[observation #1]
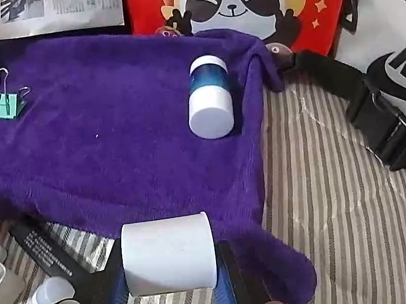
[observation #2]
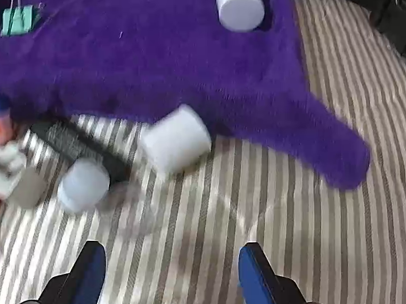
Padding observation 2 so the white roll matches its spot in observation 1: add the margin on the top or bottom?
Top.
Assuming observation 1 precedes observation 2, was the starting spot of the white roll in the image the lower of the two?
Yes.
